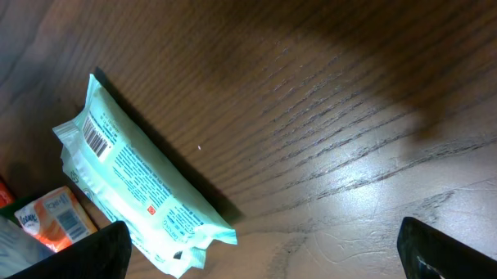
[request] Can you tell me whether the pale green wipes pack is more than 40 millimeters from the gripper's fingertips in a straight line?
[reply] yes
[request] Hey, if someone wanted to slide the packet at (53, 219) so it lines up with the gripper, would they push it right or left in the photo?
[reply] right
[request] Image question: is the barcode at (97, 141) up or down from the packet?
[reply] up
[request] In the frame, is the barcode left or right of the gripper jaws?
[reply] left
